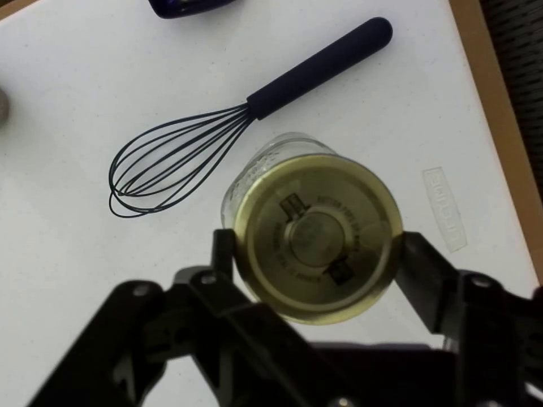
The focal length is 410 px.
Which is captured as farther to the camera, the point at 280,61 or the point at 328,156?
the point at 280,61

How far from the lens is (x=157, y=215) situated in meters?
0.382

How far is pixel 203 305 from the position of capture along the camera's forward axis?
0.353ft

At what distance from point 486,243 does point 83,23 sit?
0.398 metres

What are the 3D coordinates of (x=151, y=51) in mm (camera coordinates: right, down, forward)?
(-104, -132, 353)

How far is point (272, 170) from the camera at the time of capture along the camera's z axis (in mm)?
157

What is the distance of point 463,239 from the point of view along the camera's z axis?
373 mm

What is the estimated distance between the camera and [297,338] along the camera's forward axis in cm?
9.0

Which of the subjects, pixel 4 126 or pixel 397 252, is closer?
pixel 397 252

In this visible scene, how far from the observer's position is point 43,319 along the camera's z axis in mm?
409

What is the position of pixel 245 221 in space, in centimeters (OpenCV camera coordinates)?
(-1.0, 0.7, 15.6)

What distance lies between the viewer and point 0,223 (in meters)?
0.391

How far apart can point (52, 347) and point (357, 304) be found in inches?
14.99

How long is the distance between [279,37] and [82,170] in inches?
8.43

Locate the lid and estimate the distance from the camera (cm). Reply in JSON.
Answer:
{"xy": [317, 240], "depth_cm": 15.9}

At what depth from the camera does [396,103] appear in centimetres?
35.3

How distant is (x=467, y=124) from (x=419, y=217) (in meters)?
0.086

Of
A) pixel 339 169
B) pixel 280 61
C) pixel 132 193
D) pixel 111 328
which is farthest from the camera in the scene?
pixel 132 193
